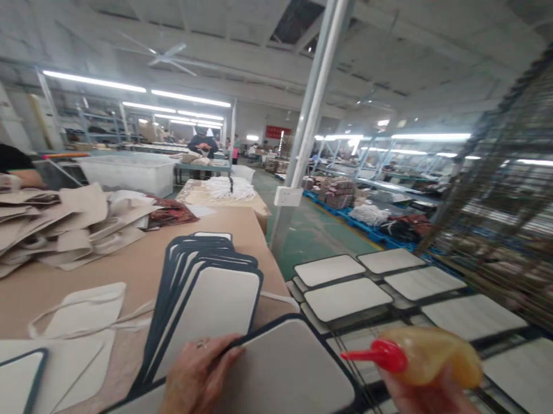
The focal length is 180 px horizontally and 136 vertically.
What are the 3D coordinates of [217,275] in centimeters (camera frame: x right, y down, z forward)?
(-13.2, 20.3, 39.4)

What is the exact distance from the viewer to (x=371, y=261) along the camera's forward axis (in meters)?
0.894

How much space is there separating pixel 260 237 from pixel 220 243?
0.388 metres

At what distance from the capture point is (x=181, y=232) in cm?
85.9

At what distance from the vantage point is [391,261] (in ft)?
2.953

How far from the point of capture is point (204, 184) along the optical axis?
5.866 ft

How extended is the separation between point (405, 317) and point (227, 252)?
2.356 ft

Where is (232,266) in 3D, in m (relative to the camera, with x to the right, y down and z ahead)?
(-0.104, 0.187, 0.421)

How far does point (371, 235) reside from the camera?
2.769 meters

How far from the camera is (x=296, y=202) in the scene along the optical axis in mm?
634

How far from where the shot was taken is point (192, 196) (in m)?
1.515

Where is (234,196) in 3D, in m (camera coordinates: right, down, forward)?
(-0.379, -0.123, 1.617)

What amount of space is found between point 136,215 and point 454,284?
1439mm

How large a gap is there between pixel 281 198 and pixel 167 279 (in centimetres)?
43.0

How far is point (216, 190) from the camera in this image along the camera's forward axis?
1.604 meters

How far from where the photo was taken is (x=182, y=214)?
1.024m
